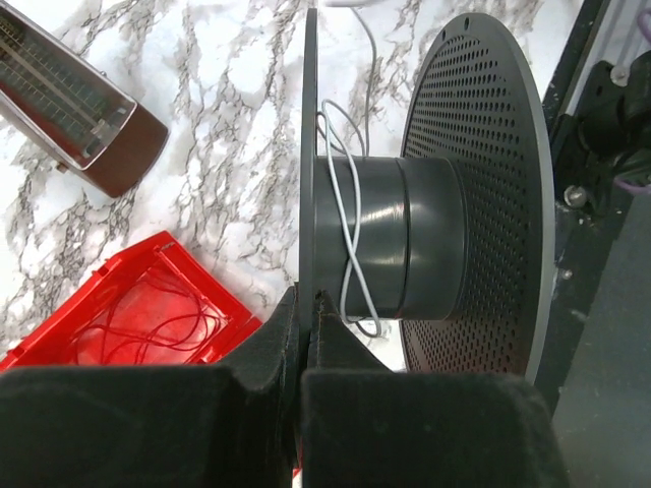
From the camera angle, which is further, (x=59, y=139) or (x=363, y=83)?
(x=363, y=83)

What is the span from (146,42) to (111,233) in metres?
0.213

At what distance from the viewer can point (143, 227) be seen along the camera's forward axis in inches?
16.27

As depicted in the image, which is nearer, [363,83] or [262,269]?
[262,269]

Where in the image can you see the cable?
(351, 219)

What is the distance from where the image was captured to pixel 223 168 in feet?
1.418

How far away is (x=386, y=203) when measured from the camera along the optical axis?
0.524 feet

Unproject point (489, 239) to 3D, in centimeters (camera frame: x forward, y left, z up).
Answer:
(13.8, -5.6, 0.3)

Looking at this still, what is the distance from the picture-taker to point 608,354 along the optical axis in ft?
1.591

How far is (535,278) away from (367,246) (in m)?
0.063

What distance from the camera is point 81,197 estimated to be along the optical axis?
40.6cm

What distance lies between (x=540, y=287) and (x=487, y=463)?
0.092 m

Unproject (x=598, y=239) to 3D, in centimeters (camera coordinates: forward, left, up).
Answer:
(49.7, -34.0, 1.2)

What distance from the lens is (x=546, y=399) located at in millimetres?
467

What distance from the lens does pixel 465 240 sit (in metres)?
0.157

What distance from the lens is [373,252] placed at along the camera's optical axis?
15.7 cm

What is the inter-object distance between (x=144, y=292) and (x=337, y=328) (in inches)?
14.02

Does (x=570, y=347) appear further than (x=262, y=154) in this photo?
Yes
